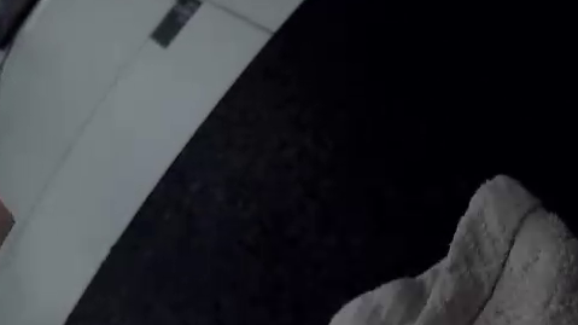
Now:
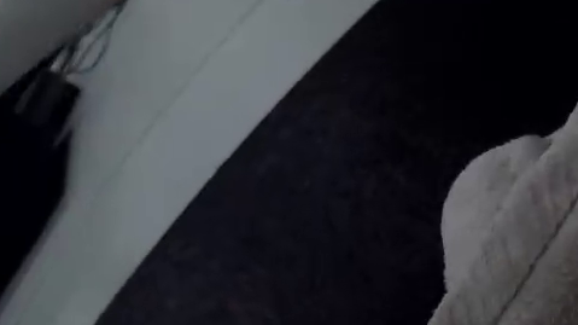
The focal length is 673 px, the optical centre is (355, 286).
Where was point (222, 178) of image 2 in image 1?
[115, 260]
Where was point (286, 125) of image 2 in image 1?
[169, 205]
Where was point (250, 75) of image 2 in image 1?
[132, 137]
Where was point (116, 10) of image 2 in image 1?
[5, 50]
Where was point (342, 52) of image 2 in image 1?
[217, 123]
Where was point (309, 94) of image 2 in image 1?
[189, 172]
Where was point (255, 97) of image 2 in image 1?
[139, 163]
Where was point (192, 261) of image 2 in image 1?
out of view
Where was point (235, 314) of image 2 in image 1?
out of view
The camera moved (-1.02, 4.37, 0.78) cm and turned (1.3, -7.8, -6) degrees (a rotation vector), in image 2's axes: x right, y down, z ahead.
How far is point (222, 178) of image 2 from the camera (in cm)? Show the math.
Match in image 1: (115, 260)
Lens distortion: too large to triangulate
Depth by eye ≈ 37.2 cm
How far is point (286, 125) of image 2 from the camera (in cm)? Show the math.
Match in image 1: (169, 205)
Lens distortion: too large to triangulate
Depth by eye ≈ 35.0 cm
